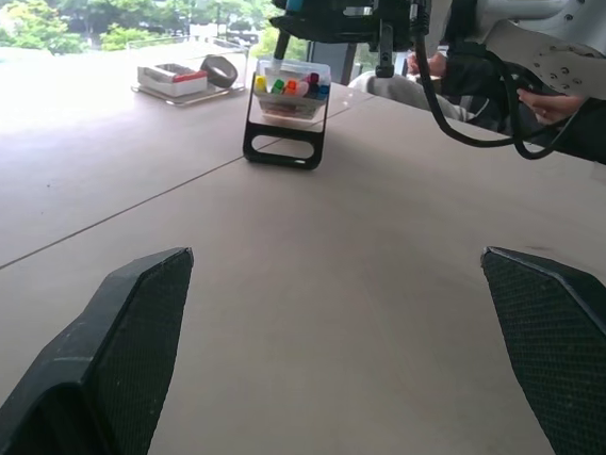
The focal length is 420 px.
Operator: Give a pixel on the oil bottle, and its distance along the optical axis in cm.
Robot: I'd need a view that shows the oil bottle, and this one doesn't.
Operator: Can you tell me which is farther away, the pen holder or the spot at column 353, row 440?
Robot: the pen holder
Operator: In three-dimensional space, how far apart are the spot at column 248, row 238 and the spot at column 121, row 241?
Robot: 8.7 cm
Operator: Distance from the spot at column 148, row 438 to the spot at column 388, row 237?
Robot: 28.6 cm
